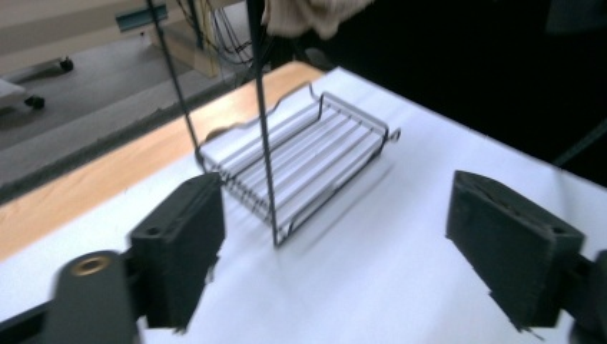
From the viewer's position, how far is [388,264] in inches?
12.13

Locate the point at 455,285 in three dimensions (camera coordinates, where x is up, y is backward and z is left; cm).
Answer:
(-10.9, -29.6, -14.5)

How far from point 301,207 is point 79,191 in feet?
0.887

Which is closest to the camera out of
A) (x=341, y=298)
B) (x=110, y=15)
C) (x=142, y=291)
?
(x=142, y=291)

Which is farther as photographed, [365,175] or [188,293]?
[365,175]

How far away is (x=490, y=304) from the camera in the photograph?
11.20 inches

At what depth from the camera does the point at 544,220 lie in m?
0.069

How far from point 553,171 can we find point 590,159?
81.2 centimetres

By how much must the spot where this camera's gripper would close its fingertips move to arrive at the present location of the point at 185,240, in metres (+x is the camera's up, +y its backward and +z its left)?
(-0.008, 0.043, 0.036)

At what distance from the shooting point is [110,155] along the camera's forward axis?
1.369 ft

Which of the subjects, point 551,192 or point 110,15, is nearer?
point 551,192

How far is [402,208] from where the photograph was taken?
0.356 m

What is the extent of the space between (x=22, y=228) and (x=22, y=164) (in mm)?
1152

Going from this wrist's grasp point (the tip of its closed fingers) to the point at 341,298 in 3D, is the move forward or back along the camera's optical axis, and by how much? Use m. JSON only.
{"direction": "forward", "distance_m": 0.169}

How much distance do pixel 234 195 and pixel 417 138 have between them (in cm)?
26.8

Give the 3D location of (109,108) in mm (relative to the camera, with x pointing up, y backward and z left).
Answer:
(299, -1439, 907)

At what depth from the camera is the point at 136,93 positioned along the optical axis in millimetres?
1525

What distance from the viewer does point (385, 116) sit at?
475mm

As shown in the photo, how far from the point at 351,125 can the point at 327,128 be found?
37mm

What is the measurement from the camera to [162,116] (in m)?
1.410

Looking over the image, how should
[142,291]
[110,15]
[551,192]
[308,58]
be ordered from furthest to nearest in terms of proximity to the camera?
[308,58] → [110,15] → [551,192] → [142,291]

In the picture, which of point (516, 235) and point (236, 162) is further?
point (236, 162)

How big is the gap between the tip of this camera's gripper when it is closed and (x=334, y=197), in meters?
0.252

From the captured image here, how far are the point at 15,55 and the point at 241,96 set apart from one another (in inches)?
40.27

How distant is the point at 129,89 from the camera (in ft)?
5.073

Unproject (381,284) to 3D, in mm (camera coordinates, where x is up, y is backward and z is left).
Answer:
(-106, -293, -73)

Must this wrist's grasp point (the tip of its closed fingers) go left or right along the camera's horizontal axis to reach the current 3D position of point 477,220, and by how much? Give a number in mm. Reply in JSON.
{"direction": "right", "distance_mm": 37}
